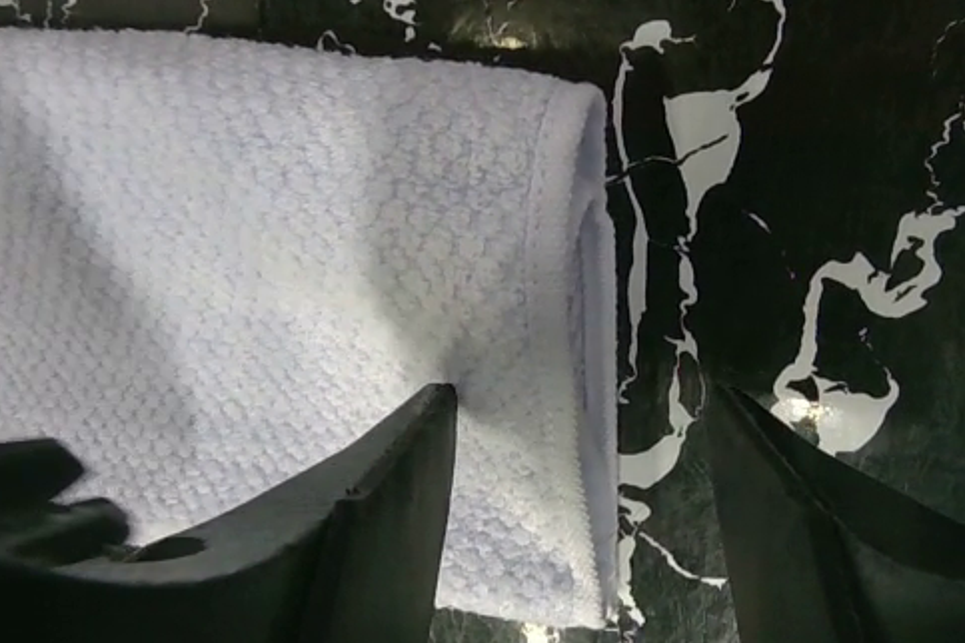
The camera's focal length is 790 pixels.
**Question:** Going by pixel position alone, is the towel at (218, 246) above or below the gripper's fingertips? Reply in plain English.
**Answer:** In the image, the towel at (218, 246) is above the gripper's fingertips.

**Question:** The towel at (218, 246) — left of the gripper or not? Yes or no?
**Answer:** Yes

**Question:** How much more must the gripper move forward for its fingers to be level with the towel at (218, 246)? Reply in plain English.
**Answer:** Looks like 2.6 cm.

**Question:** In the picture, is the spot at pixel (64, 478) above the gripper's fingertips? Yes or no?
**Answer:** No.

